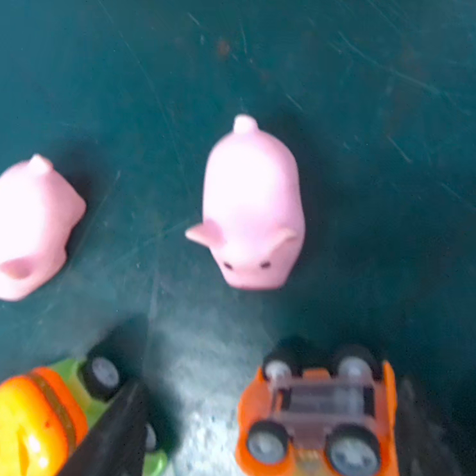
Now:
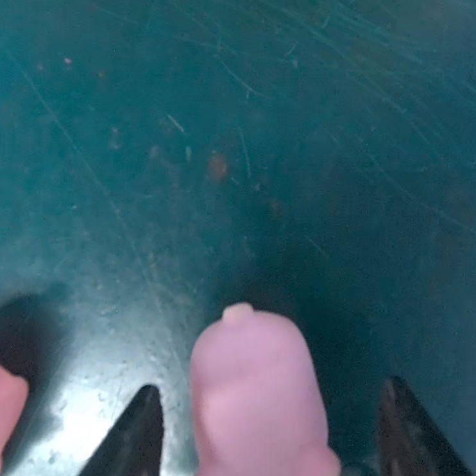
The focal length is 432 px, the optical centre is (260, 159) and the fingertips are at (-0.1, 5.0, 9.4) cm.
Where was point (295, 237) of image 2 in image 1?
[278, 96]
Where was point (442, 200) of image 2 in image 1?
[397, 62]
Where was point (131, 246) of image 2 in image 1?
[159, 107]
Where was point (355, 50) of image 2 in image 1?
out of view
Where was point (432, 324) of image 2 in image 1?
[387, 160]
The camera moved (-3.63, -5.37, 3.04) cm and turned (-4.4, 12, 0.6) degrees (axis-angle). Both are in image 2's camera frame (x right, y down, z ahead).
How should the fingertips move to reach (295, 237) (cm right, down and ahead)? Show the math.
In image 1: (278, 96)
Lens distortion: small
Without the rotation = (278, 96) rotated by (4.4, -12, -0.6) degrees = (186, 61)
Parallax in y = 61 − 237 = -176 px
Pixels from centre = 61 − 159 = -98 px
Depth = (focal length × move down − pixels from centre × move ahead) ÷ parallax = (432 × (-5.37) − (-98) × 3.04) ÷ (-176) = (-2319.84 − (-297.92)) ÷ (-176) = -2021.92 ÷ (-176) = 11.5 cm
Right of the camera ≈ 0.9 cm
Down from the camera ≈ 1.9 cm
From the fingertips = (right, down, depth) − fingertips = (0.9, 1.9, 11.5) − (-0.1, 5.0, 9.4) = (1.0, -3.1, 2.1) cm
Is that point where the fingertips would close? no
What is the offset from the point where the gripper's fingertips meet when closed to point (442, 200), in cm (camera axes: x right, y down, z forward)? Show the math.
In image 1: (397, 62)
Lens distortion: small
Without the rotation = (397, 62) rotated by (4.4, -12, -0.6) degrees = (303, 30)
Parallax in y = 30 − 200 = -170 px
Pixels from centre = 30 − 159 = -129 px
Depth = (focal length × move down − pixels from centre × move ahead) ÷ parallax = (432 × (-5.37) − (-129) × 3.04) ÷ (-170) = (-2319.84 − (-392.16)) ÷ (-170) = -1927.68 ÷ (-170) = 11.3 cm
Right of the camera = (x − centre x) × depth ÷ focal length = (442 − 260) × 11.3 ÷ 432 = 4.8 cm
Down from the camera = (y − centre y) × depth ÷ focal length = (200 − 159) × 11.3 ÷ 432 = 1.1 cm
From the fingertips = (right, down, depth) − fingertips = (4.8, 1.1, 11.3) − (-0.1, 5.0, 9.4) = (4.9, -3.9, 1.9) cm
Is that point where the fingertips would close? no
